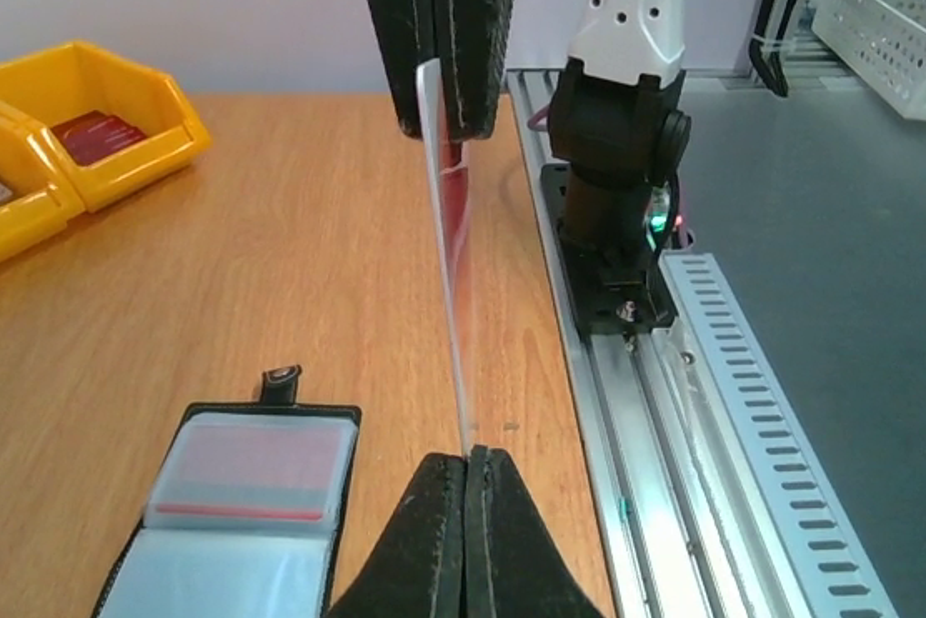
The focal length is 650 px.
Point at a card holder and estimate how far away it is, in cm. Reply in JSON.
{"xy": [220, 577], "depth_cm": 30.2}
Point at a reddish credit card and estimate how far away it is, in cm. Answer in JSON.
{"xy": [94, 135], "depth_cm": 58.9}
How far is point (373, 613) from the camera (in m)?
0.06
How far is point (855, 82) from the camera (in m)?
0.74
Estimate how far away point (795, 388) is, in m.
0.40
